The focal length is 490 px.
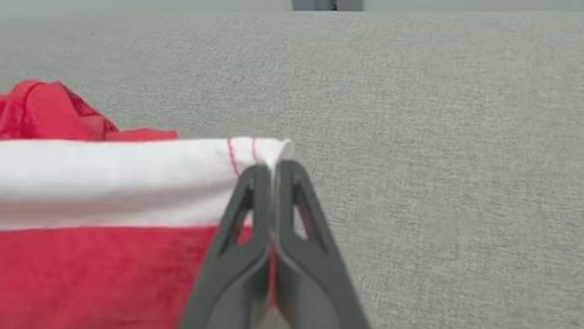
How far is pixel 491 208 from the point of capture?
9.37 inches

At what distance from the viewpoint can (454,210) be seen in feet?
0.786

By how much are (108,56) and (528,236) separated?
331mm

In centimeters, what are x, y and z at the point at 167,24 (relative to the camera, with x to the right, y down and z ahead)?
(-11.3, -12.8, 43.3)

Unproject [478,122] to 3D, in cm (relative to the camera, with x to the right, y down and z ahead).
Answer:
(10.4, -2.4, 27.9)

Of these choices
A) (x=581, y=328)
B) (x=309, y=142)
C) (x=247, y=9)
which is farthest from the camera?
(x=247, y=9)

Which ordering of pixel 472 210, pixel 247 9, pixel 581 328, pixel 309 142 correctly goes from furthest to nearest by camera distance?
pixel 247 9, pixel 309 142, pixel 472 210, pixel 581 328

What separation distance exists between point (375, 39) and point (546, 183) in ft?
0.543

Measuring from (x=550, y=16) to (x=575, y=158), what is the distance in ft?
0.512

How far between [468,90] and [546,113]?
45 millimetres

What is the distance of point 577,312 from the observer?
0.200 meters

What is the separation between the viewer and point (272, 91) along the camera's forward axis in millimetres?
324

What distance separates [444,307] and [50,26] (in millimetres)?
445

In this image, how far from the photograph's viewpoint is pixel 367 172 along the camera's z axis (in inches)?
10.31

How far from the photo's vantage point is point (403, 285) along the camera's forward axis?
21.6 cm

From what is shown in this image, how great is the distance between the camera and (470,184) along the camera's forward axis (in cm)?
24.9

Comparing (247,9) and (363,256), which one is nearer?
(363,256)

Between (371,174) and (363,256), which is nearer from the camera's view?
(363,256)

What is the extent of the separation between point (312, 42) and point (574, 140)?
7.39 inches

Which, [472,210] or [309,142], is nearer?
[472,210]

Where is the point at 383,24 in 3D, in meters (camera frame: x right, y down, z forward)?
(0.071, -0.108, 0.376)

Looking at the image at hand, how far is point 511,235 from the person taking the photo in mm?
227

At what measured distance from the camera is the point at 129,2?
2.808 feet
